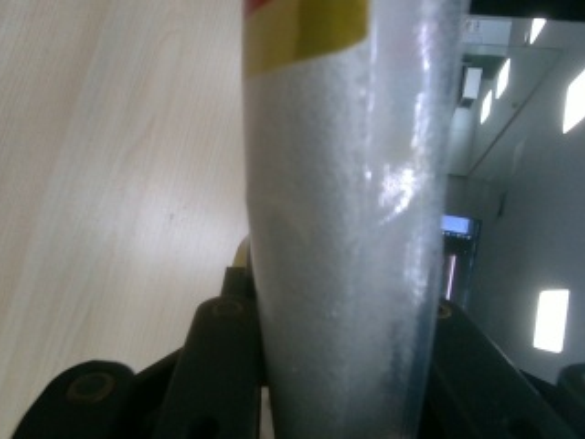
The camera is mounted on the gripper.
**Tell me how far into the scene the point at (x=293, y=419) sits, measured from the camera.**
0.066 meters

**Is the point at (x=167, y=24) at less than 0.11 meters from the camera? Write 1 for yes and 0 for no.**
0

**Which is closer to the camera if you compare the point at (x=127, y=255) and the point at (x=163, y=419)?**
the point at (x=163, y=419)

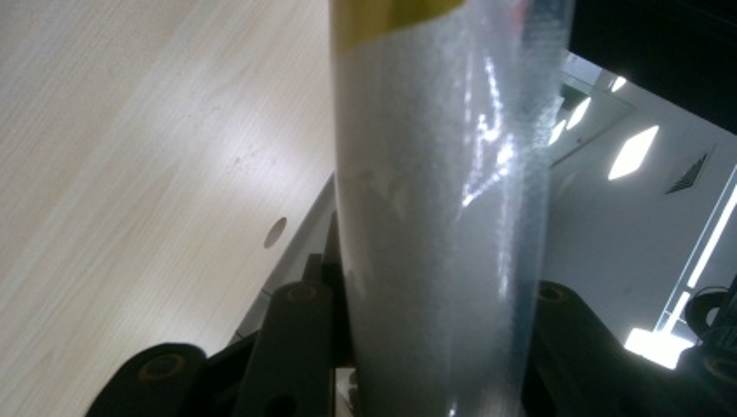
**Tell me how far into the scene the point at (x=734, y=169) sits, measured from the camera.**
1.468 meters

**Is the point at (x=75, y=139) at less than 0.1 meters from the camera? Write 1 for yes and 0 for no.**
0

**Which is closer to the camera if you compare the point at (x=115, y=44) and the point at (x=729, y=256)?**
the point at (x=115, y=44)

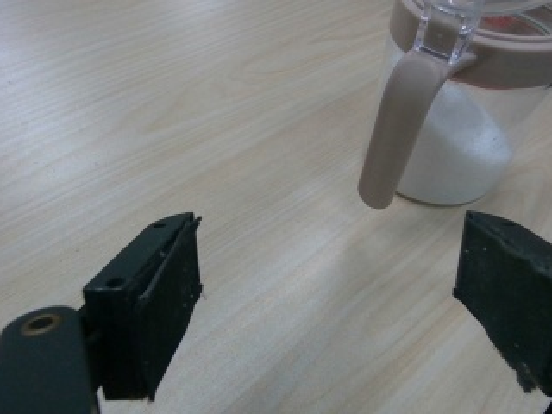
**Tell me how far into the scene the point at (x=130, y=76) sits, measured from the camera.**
0.269 meters

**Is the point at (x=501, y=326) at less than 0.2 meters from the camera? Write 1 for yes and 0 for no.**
1

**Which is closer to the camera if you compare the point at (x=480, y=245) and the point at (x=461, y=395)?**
the point at (x=480, y=245)

